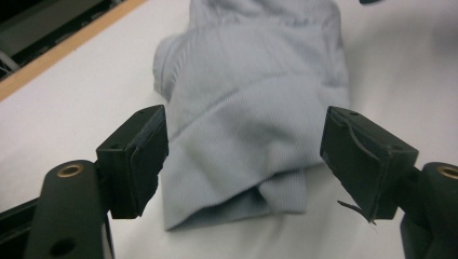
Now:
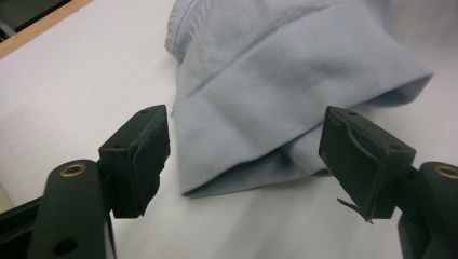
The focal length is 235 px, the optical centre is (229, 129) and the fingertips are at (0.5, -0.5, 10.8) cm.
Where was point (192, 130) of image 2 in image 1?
[173, 174]
